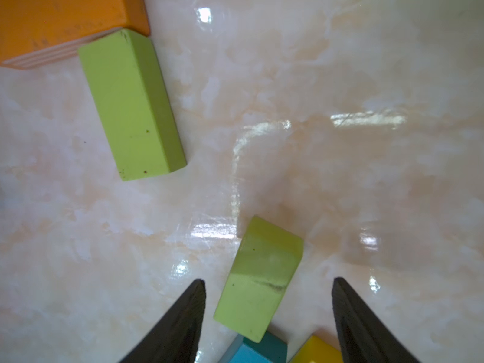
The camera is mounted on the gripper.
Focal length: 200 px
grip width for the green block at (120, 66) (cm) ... 3.4
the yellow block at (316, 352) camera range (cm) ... 11.8
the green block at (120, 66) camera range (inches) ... 3.6
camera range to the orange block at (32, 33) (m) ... 0.098
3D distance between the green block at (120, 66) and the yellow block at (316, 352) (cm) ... 17.3
